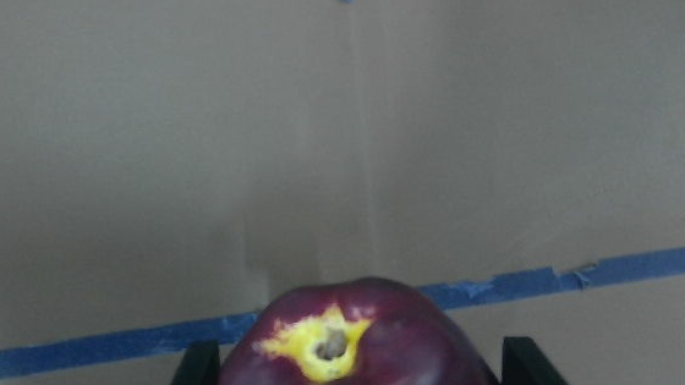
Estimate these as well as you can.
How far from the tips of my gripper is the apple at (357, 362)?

about 2.1cm

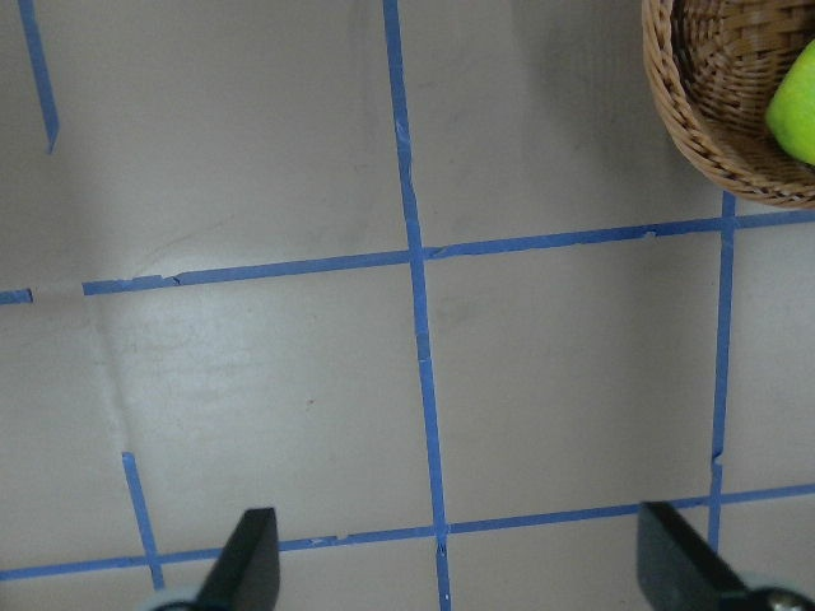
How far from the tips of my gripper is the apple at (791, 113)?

about 34.8cm

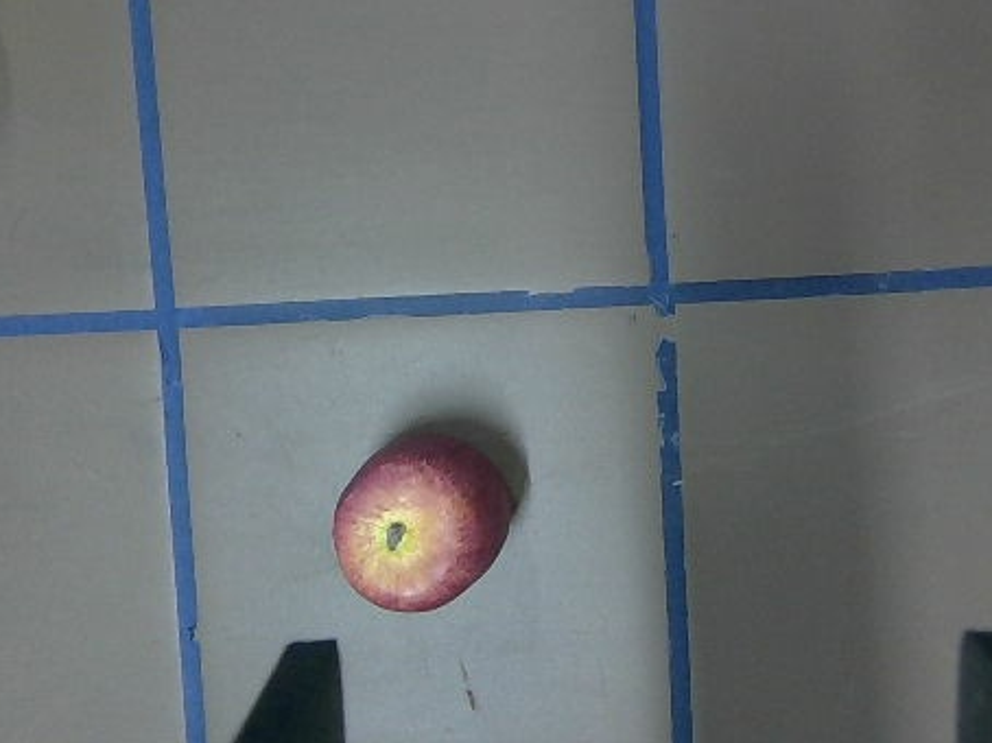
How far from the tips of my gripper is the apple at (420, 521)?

about 28.8cm

